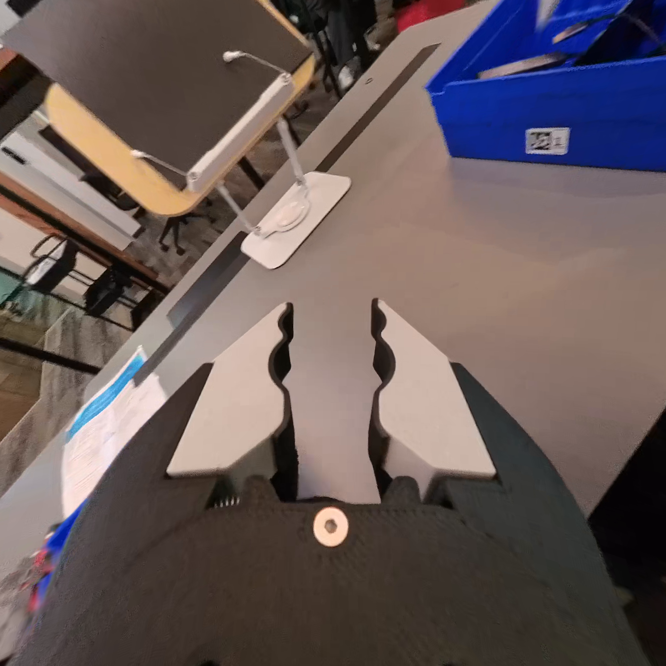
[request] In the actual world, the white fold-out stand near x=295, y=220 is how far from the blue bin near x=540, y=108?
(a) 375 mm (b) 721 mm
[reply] a
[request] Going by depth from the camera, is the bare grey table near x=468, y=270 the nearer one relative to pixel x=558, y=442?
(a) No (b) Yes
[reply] a
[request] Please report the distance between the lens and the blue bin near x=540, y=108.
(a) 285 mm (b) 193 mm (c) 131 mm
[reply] a
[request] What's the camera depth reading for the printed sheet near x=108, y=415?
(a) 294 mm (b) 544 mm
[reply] b
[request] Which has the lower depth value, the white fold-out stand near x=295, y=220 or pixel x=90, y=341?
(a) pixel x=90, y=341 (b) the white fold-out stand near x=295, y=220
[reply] b
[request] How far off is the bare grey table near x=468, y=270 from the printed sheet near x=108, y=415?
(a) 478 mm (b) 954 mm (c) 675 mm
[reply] c
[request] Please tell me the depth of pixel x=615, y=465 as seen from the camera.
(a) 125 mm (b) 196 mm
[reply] b
